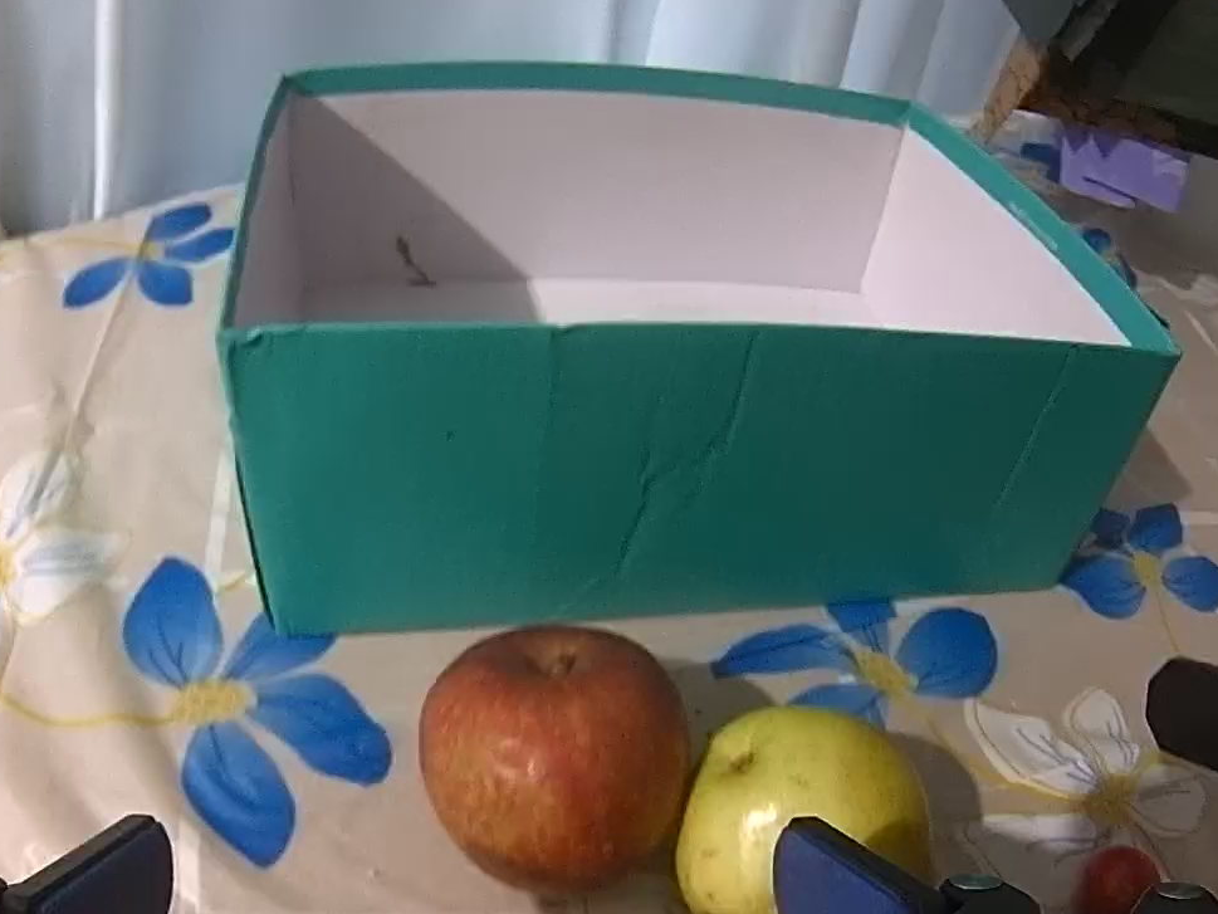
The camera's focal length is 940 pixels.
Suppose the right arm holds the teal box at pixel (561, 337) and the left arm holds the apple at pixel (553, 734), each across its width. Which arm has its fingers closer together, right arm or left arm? left arm
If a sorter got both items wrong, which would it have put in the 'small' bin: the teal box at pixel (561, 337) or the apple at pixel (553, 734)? the teal box
